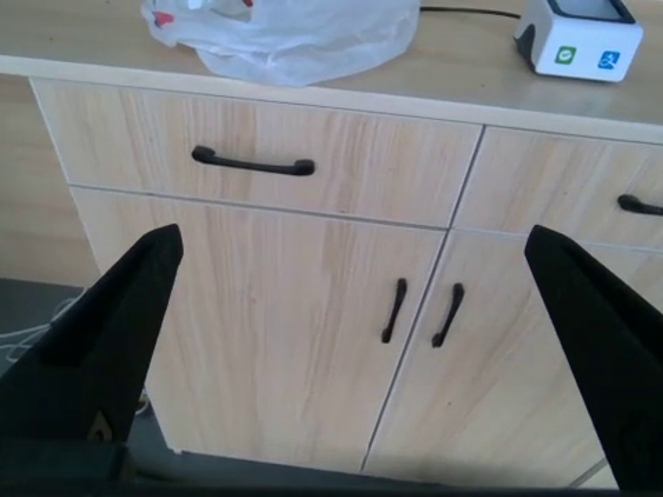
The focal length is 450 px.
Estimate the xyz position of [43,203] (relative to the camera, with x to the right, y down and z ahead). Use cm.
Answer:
(-75.8, -11.8, 120.1)

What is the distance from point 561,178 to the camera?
481mm

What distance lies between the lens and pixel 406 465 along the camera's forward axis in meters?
0.991

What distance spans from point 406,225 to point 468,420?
482 millimetres

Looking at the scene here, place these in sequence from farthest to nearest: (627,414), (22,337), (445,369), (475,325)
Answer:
(22,337), (445,369), (475,325), (627,414)

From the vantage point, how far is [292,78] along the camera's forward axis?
1.394 feet

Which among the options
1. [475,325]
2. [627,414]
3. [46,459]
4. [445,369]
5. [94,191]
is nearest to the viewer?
[46,459]

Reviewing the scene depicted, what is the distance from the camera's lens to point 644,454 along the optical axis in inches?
3.27

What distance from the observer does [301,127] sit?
1.522 feet

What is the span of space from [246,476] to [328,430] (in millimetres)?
286

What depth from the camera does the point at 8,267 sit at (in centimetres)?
138.5

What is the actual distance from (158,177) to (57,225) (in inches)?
36.19

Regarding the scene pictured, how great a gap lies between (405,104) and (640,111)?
236 mm

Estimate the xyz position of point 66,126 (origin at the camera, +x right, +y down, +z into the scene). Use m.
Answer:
(-0.280, -0.130, 0.486)

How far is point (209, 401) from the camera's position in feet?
2.838

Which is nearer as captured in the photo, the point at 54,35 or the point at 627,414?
the point at 627,414

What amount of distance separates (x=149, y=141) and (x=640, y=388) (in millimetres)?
495

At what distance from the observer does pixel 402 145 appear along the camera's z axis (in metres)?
0.468

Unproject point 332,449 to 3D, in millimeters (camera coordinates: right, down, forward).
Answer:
(4, 427, 965)

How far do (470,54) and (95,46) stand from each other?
40.5 cm

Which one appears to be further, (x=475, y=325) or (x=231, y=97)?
(x=475, y=325)

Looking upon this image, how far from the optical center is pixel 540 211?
51.0 cm

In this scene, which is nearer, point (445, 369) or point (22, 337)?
point (445, 369)
